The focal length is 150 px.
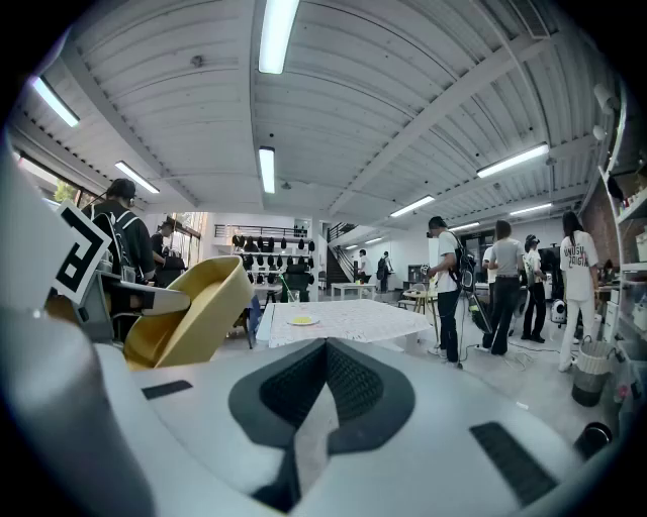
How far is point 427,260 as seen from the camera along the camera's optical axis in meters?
4.779

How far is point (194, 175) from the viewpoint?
7.761ft

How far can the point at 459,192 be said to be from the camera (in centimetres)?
266.4

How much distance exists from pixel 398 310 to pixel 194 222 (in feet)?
31.541

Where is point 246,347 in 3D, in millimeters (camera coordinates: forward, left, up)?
(1827, 1115, -1211)

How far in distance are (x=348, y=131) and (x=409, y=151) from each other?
3.551ft

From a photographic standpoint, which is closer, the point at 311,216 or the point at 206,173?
the point at 206,173

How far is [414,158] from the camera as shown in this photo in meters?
2.105

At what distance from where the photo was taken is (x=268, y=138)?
6.016ft

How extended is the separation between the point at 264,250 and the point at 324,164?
2.373 meters

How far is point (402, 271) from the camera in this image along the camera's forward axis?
558.2 centimetres

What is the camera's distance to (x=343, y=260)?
6914 millimetres

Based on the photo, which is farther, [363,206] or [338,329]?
[363,206]

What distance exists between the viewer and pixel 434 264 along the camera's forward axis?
473.4 cm

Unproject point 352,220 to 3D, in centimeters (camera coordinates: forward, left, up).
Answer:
(493.7, -87.9, 136.1)

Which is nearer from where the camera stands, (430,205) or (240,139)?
(240,139)

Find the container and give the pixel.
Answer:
[187,308]

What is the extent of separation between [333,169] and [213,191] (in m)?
2.987
